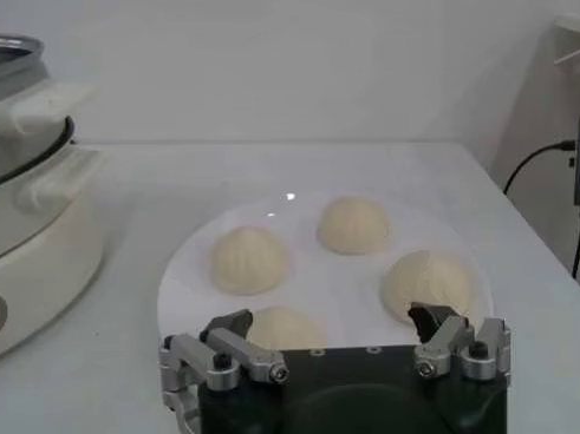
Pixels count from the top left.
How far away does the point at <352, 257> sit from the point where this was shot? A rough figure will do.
17 inches

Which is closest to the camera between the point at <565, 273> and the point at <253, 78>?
The point at <565, 273>

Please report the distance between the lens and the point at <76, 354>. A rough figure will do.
13 inches

